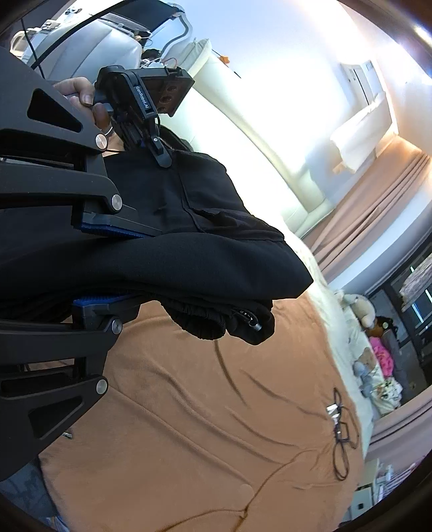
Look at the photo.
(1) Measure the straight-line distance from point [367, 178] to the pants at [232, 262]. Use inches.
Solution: 77.4
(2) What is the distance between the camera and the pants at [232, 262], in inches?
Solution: 4.0
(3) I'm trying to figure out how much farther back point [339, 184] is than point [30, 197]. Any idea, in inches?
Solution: 56.5
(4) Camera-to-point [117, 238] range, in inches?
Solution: 3.5
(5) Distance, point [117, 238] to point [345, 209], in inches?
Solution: 72.1
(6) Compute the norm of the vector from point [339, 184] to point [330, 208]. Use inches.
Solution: 9.4
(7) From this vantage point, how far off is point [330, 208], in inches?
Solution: 60.8
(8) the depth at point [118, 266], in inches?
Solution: 3.3
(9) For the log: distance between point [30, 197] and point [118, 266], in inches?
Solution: 1.9
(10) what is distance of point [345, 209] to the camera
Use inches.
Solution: 56.0
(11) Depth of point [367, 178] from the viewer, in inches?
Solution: 51.9
